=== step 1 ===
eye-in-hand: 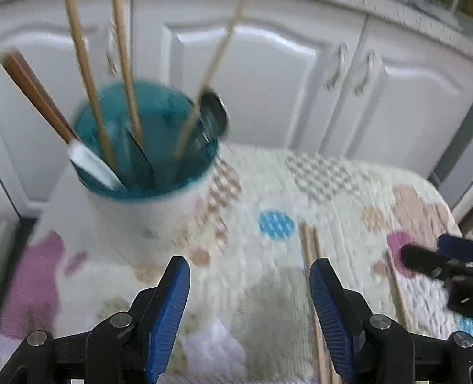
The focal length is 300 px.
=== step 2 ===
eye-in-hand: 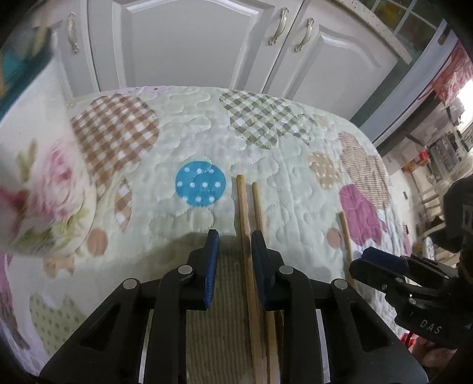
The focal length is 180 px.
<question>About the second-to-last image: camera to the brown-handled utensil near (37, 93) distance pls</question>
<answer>Estimated at 0.115 metres.</answer>
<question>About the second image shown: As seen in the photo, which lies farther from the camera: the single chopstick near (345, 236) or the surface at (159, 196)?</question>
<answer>The single chopstick near (345, 236) is the more distant one.</answer>
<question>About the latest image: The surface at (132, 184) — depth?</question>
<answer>Roughly 0.130 metres from the viewpoint.</answer>
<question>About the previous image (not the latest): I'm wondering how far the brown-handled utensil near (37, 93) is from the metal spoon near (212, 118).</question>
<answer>About 0.131 metres.</answer>
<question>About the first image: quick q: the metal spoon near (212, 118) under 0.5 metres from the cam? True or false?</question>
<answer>True</answer>
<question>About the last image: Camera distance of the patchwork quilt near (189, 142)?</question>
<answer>Roughly 0.160 metres from the viewpoint.</answer>
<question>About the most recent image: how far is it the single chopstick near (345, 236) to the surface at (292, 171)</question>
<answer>Around 0.087 metres.</answer>
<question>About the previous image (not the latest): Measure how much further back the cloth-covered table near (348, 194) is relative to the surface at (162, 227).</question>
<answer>The cloth-covered table near (348, 194) is farther by 0.168 metres.</answer>
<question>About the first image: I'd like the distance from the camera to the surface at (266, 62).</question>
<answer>Roughly 0.530 metres.</answer>
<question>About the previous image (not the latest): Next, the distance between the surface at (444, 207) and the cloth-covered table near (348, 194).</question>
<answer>Just about 0.186 metres.</answer>
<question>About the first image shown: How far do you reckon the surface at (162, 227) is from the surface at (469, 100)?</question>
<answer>Best guess: 0.851 metres.</answer>
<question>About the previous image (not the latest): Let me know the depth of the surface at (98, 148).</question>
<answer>The depth is 0.239 metres.</answer>
